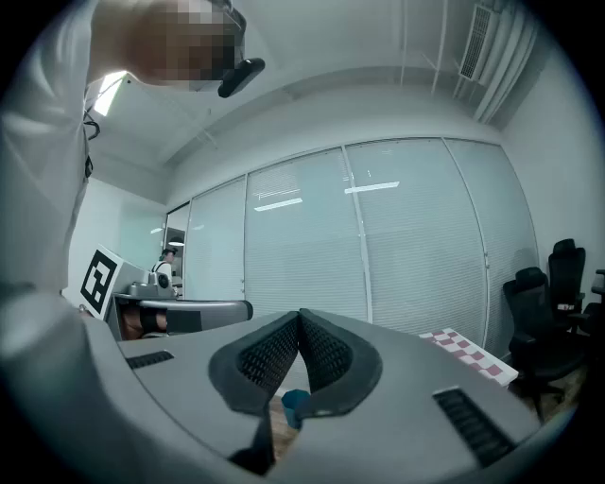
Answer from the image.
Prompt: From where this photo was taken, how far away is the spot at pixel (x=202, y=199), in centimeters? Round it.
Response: Approx. 166 cm

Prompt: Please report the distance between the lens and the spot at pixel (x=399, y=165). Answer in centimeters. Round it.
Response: Approx. 99 cm

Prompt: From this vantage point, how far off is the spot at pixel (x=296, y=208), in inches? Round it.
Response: Approx. 48 in

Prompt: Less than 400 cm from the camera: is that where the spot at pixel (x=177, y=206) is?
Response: Yes

